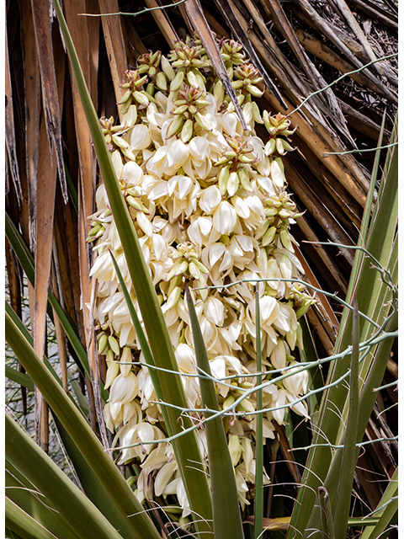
Prompt: Estimate the real-world distance between the point at (263, 157) and the white flower at (225, 218).
Response: 12.8 cm

Prompt: Along the viewing direction, how far away is the white flower at (225, 218)?
Response: 80.1 cm

Prompt: how much farther is the point at (191, 140) compared to the point at (26, 450)
Response: 24.5 cm

Prompt: Based on this photo, what's the distance between the point at (231, 146) and the point at (191, 140)?
Response: 5.7 cm

Prompt: camera to the point at (231, 146) distance pls
Response: 81.2 cm

